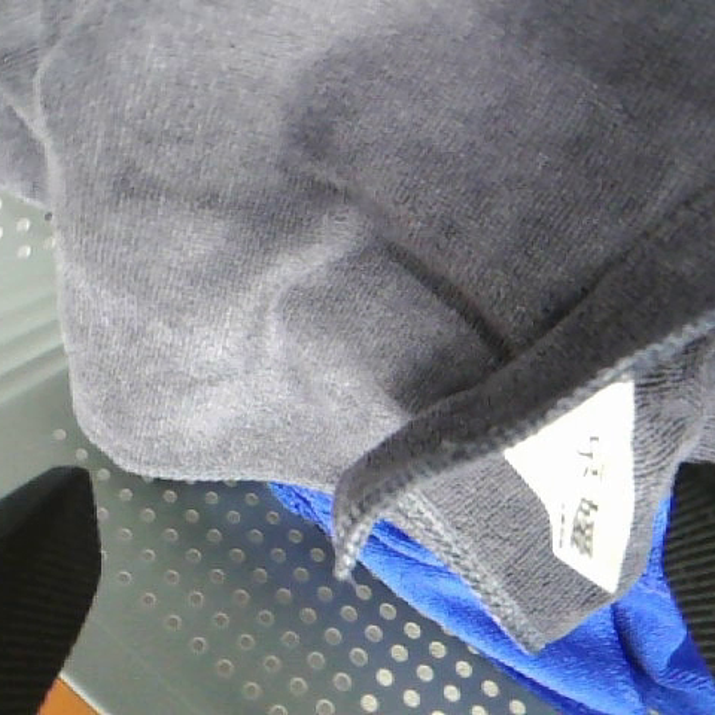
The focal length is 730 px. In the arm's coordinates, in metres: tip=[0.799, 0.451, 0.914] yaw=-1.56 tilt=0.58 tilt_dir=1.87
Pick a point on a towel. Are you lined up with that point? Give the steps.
Towel: pixel (356, 224)
Going straight down, the gripper lands at: (415, 478)
Offset right in the picture ≈ -0.043 m
Offset up in the picture ≈ 0.023 m
Picture right, in the arm's axes = (cos(yaw), sin(yaw)) = (cos(-1.56), sin(-1.56)) = (0.011, -1.000)
Picture up, in the arm's axes = (-sin(yaw), cos(yaw)) = (1.000, 0.011)
Move = offset right × picture right + offset up × picture up = -0.043 × (0.011, -1.000) + 0.023 × (1.000, 0.011) = (0.023, 0.043) m
Goal = tip + move = (0.799, 0.451) + (0.023, 0.043) = (0.822, 0.494) m
Distance to move = √(0.023² + 0.043²) = 0.049 m
Lined up (within 0.02 m)? 0.049 ≥ 0.02, so no
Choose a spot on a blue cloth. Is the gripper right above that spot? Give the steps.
Blue cloth: pixel (653, 656)
Going straight down, the gripper lands at: (415, 478)
Offset right in the picture ≈ 0.043 m
Offset up in the picture ≈ -0.129 m
Picture right, in the arm's axes = (cos(yaw), sin(yaw)) = (cos(-1.56), sin(-1.56)) = (0.011, -1.000)
Picture up, in the arm's axes = (-sin(yaw), cos(yaw)) = (1.000, 0.011)
Move = offset right × picture right + offset up × picture up = 0.043 × (0.011, -1.000) + (-0.129) × (1.000, 0.011) = (-0.129, -0.044) m
Goal = tip + move = (0.799, 0.451) + (-0.129, -0.044) = (0.670, 0.407) m
Distance to move = √((-0.129)² + (-0.044)²) = 0.136 m
Lined up (within 0.02 m)? 0.136 ≥ 0.02, so no
